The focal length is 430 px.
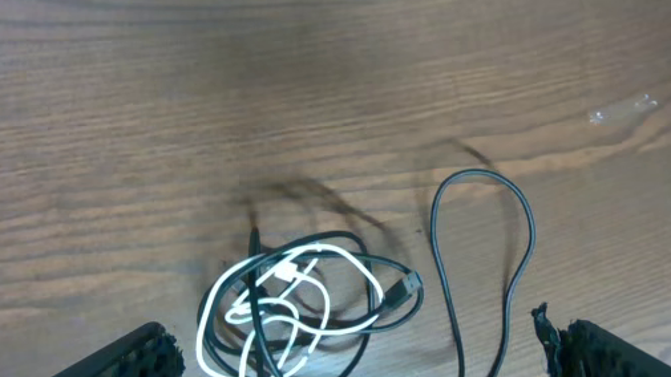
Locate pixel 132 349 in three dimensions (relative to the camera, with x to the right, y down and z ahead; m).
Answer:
(-0.036, 0.029, 0.080)

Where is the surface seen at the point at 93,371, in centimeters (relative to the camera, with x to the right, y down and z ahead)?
(-3.8, 2.9, 7.1)

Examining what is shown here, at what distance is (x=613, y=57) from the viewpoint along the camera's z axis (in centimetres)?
40.9

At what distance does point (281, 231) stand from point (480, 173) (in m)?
0.177

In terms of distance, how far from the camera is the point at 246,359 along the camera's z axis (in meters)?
0.322

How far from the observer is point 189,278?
327 millimetres

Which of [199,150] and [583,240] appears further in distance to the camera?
[583,240]

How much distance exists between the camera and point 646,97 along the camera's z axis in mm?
407

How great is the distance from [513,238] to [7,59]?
420 mm

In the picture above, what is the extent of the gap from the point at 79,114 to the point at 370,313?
0.858 feet

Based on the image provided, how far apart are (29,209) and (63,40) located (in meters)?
0.129

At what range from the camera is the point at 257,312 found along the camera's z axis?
0.267 meters

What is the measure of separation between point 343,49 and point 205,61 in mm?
113

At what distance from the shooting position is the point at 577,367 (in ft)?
0.269

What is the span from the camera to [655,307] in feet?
1.222

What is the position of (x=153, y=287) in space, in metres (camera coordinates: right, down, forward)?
(-0.132, 0.072, 0.323)

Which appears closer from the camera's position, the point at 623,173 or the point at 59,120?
the point at 59,120

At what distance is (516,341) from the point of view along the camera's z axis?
351 mm

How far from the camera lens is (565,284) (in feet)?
1.197

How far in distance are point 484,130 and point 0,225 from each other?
379 millimetres

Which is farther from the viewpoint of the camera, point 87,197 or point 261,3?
point 261,3
